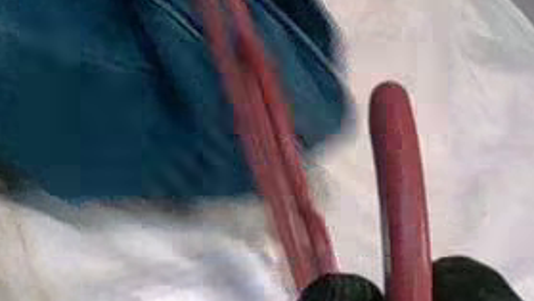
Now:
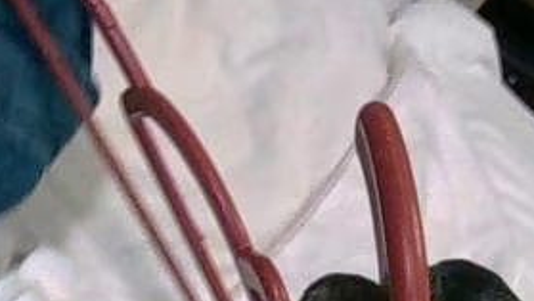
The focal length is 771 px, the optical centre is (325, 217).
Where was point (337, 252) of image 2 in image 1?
out of view
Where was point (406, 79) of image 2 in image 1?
out of view
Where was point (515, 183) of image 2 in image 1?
out of view
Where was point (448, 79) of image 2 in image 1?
out of view
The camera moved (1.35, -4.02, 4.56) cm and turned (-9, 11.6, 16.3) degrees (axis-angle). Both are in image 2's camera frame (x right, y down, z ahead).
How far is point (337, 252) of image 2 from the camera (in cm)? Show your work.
In image 1: out of view, so can't triangulate
Depth by eye: about 37.7 cm
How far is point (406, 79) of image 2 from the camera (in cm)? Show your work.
In image 1: out of view, so can't triangulate
Depth by eye: about 50.8 cm
